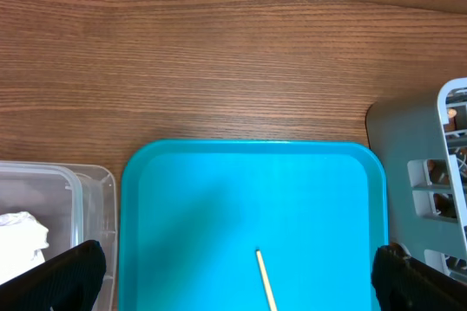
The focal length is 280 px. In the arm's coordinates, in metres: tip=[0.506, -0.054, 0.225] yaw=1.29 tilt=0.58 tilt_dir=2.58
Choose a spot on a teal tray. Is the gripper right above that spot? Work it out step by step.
Teal tray: pixel (224, 198)
Where the gripper would land: (202, 205)
Error right in the image ≈ 0.024 m
Error up in the image ≈ 0.007 m
Image right, in the arm's axes = (cos(yaw), sin(yaw)) = (cos(1.29), sin(1.29)) = (0.277, 0.961)
Image up, in the arm's axes = (-sin(yaw), cos(yaw)) = (-0.961, 0.277)
Move = error right × image right + error up × image up = 0.024 × (0.277, 0.961) + 0.007 × (-0.961, 0.277) = (0.000, 0.025) m
Goal = tip + move = (0.506, -0.054) + (0.000, 0.025) = (0.506, -0.029) m
Length of the move = √(0.000² + 0.025²) = 0.025 m
Lined up (within 0.02 m)? 0.025 ≥ 0.02, so no
